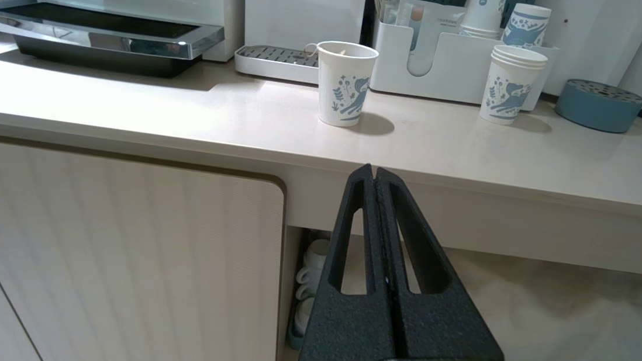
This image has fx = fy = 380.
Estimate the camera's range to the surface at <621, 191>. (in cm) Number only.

42

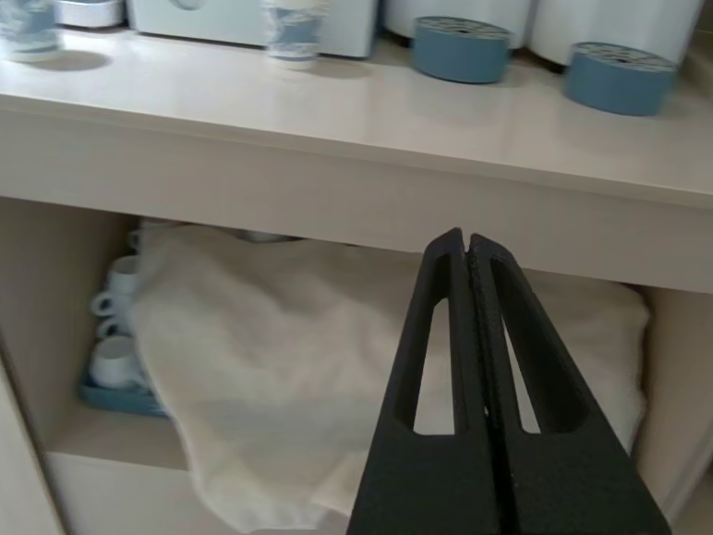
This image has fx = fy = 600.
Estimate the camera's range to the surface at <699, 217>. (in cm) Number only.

50

